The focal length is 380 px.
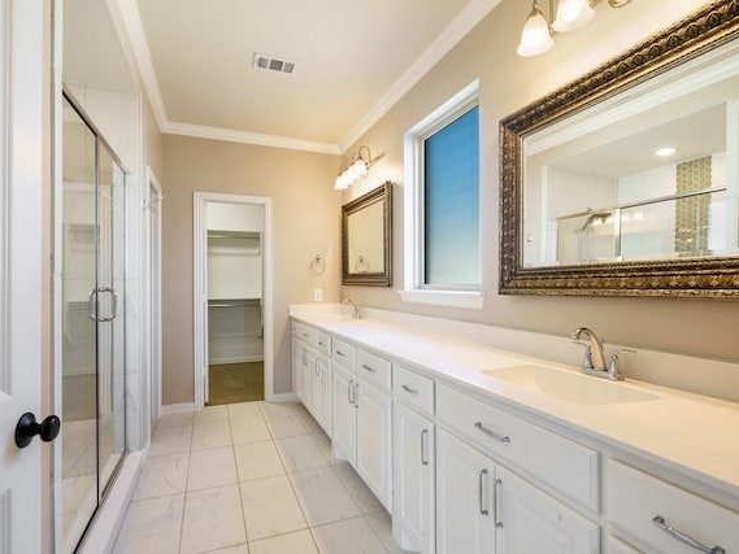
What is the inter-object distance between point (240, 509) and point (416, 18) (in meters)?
2.86

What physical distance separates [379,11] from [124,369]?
2638mm

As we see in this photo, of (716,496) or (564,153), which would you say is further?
(564,153)

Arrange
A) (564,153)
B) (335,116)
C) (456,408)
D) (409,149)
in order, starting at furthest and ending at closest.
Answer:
(335,116)
(409,149)
(564,153)
(456,408)

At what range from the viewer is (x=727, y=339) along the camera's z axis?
42.4 inches

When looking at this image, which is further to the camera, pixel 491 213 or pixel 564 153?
pixel 491 213

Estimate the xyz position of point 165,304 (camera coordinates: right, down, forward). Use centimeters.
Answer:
(-187, 25, 345)

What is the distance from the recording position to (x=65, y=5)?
155 cm

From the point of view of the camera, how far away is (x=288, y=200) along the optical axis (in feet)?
12.7

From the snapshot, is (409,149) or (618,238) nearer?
(618,238)

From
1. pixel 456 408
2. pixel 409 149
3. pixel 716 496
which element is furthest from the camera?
pixel 409 149

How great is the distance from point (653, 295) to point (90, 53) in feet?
9.06

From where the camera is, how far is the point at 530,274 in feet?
5.56

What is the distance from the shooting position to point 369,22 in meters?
2.14

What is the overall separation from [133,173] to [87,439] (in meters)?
1.59

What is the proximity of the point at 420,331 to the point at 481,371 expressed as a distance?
3.55 feet

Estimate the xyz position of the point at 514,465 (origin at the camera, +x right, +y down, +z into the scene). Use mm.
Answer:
(412, 534, 1071)

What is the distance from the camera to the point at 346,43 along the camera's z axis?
2.34m

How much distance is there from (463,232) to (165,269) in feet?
8.79

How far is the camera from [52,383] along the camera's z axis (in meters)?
1.08

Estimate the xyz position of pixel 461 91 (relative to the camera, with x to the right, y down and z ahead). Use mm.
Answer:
(536, -1081, 2198)

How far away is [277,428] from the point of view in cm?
313

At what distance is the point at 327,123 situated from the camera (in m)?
3.50
